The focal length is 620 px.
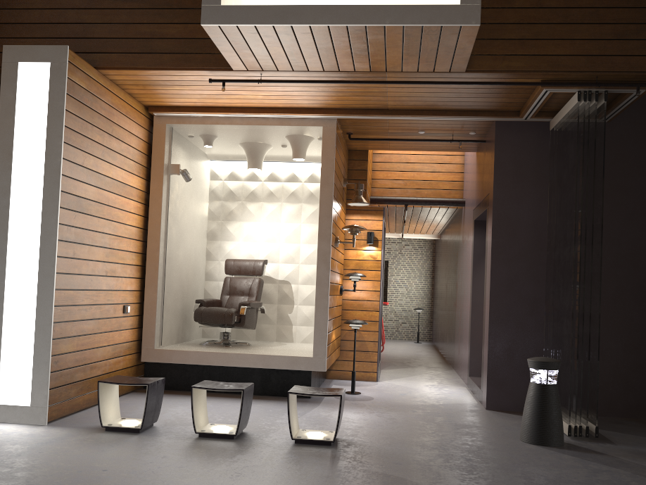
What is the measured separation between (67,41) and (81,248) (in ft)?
6.20

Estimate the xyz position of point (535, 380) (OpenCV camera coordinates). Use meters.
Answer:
(1.75, 1.13, 5.04)

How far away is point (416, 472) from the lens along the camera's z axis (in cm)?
403

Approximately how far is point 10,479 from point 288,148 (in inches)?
201

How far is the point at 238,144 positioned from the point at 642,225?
15.2 ft

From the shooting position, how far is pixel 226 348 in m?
7.04

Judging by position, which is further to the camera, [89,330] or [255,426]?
[89,330]

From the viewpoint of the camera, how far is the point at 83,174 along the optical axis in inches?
216

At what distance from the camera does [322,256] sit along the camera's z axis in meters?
6.59

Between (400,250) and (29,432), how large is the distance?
12.1 meters

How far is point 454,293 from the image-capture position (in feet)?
34.0

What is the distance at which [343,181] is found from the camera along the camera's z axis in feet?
25.6

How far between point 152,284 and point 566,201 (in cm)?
430

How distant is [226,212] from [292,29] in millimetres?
4146

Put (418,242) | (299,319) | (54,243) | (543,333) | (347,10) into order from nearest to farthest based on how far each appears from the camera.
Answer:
(347,10)
(54,243)
(543,333)
(299,319)
(418,242)

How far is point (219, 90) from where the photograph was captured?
6127 millimetres

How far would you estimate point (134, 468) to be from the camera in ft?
12.8

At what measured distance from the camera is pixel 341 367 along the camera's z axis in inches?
322

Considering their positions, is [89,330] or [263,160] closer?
[89,330]

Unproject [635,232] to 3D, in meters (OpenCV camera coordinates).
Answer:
(3.23, -0.10, 6.39)

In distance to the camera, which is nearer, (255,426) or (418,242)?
(255,426)

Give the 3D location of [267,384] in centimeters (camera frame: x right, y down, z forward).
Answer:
(-61, 155, 674)

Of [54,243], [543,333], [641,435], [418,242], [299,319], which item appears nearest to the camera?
[54,243]
